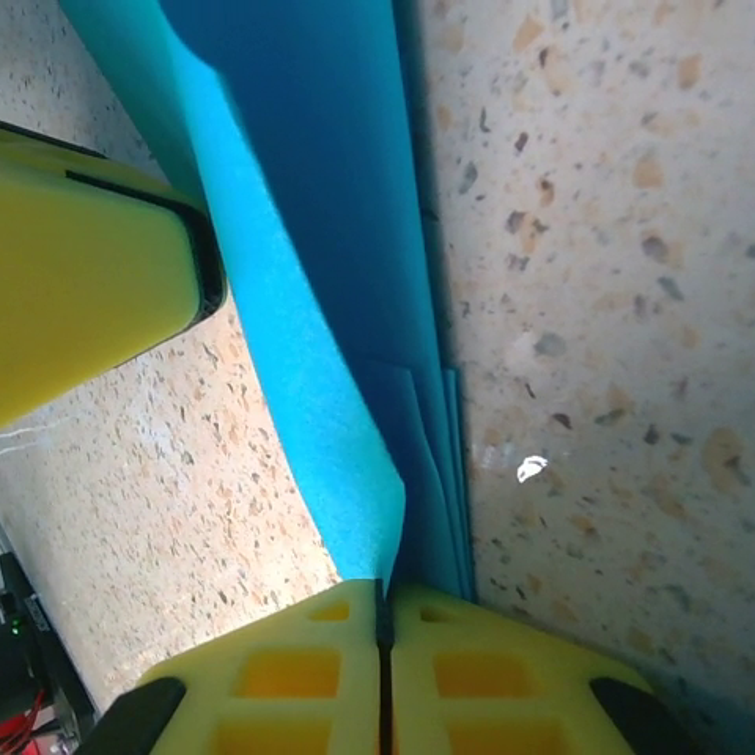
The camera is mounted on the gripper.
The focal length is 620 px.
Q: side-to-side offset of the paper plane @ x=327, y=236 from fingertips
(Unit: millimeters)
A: 8 mm left.
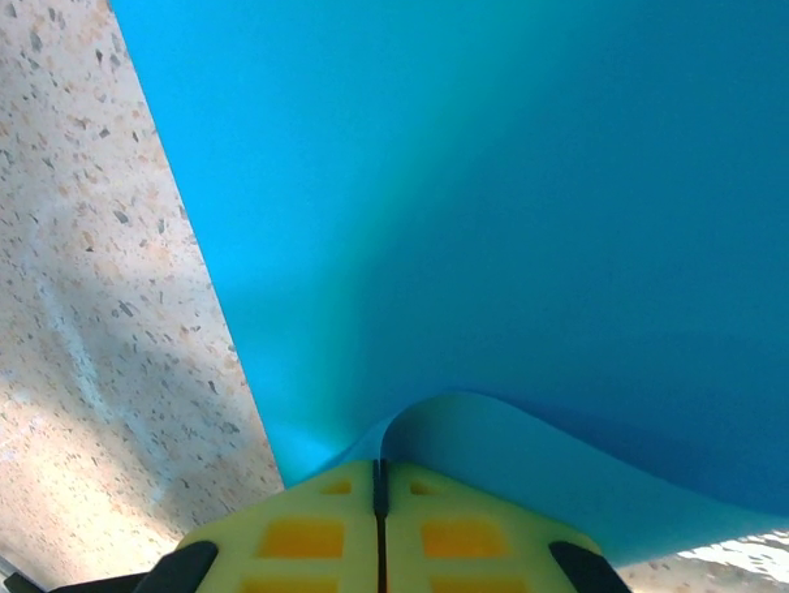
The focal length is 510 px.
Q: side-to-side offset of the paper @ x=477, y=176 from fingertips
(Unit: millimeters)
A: 11 mm right.
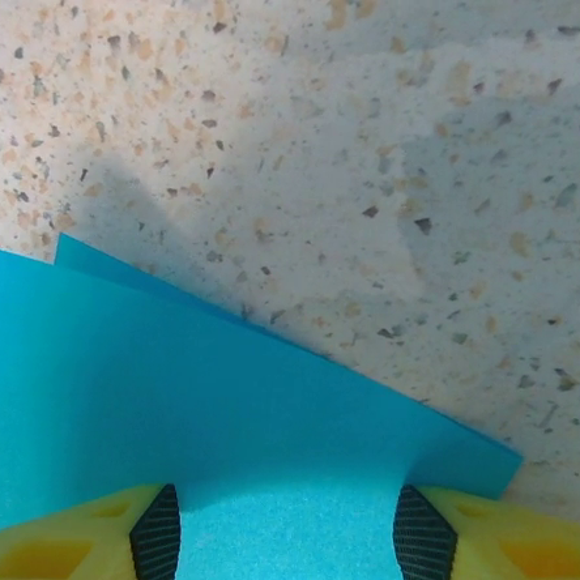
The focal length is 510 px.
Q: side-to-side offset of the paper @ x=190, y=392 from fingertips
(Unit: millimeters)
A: 19 mm left.
